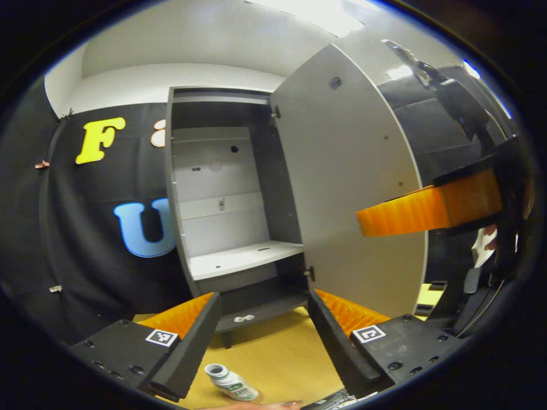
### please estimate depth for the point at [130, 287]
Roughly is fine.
about 59 cm

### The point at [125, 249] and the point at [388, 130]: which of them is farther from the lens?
the point at [125, 249]

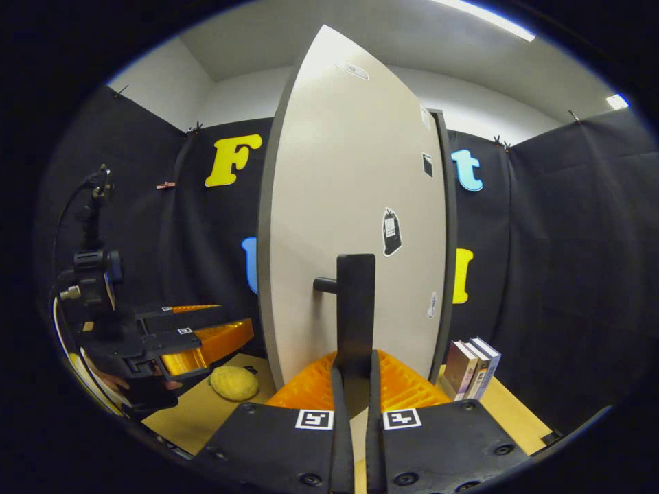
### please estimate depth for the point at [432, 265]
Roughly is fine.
about 31 cm

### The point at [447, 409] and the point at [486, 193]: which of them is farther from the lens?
the point at [486, 193]

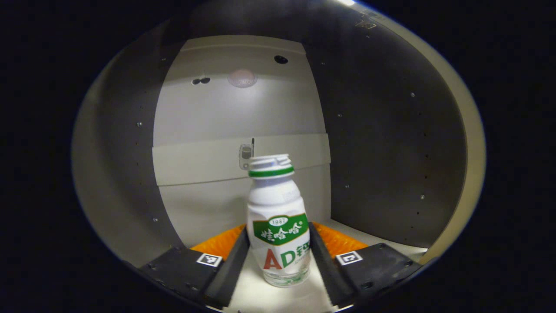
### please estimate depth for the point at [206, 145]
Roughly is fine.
about 22 cm

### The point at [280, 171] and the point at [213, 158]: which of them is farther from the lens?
the point at [213, 158]

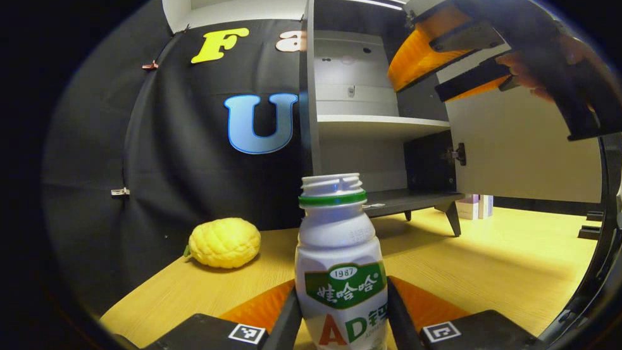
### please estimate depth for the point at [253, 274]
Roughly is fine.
about 39 cm

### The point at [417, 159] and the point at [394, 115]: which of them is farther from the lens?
the point at [394, 115]

